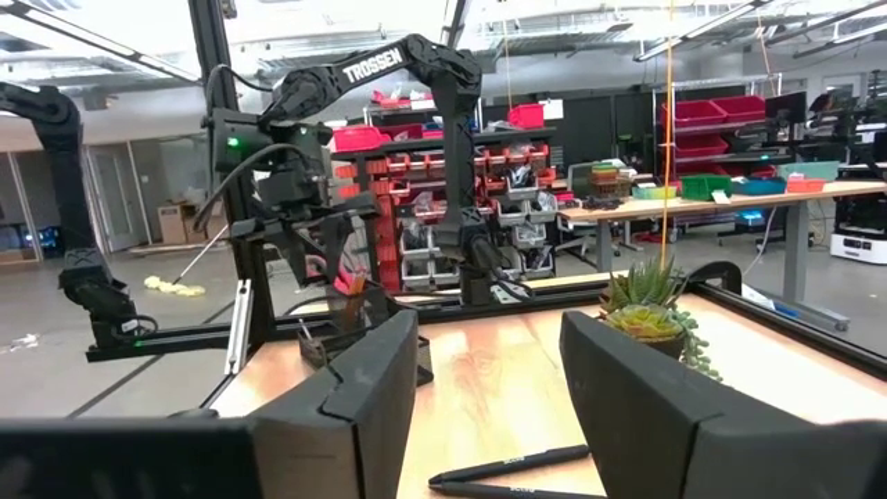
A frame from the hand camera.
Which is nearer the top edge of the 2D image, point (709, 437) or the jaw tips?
the jaw tips
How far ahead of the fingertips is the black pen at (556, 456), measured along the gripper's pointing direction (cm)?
19.7
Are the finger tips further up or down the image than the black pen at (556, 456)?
up
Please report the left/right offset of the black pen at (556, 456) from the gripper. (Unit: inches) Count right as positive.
3.2
